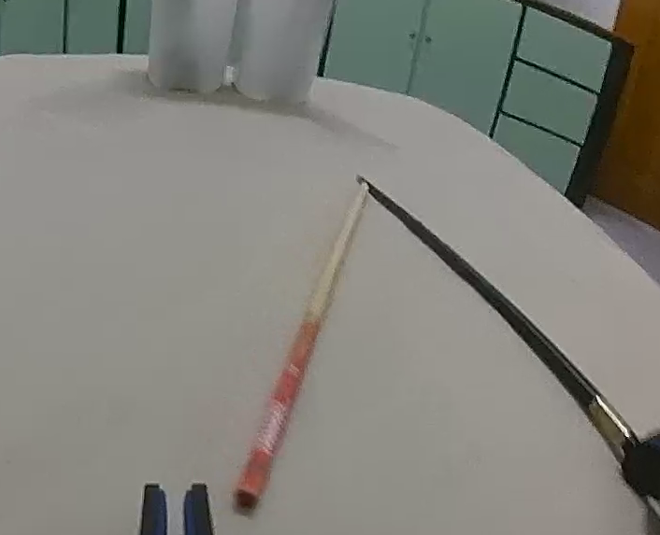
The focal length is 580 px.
Operator: camera to the point at 583,120 distance pls
Round it.
Robot: Approximately 215 centimeters.
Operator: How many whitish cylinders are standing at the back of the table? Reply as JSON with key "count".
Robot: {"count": 2}
Operator: How far is the red-handled chopstick at 304,340 from where the picture was taken? Round it.
Robot: The red-handled chopstick at 304,340 sits about 20 centimeters away.
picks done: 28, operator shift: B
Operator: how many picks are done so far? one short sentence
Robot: 28 picks are done so far.
Operator: Find the real distance, not the image one, between the red-handled chopstick at 304,340 and the point at 436,304. Round it.
Robot: About 8 centimeters.
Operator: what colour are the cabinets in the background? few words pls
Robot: Pale green
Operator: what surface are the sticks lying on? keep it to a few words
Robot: A pale, off-white tabletop
